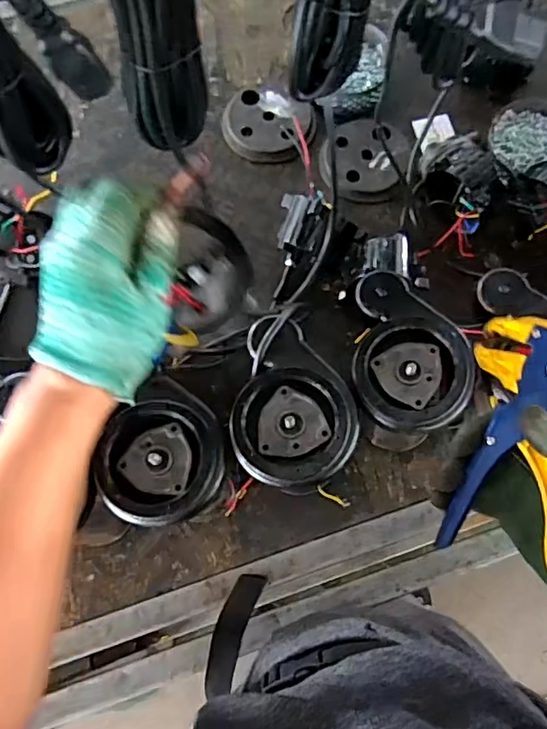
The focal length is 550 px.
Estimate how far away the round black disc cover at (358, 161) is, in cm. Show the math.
Edges: (318, 161), (408, 161)
True size ≈ 12.9 cm
Apparent size = 408 - 318 = 90 px
Depth = focal length · true size / apparent size = 550 · 12.9 / 90 = 78.8 cm
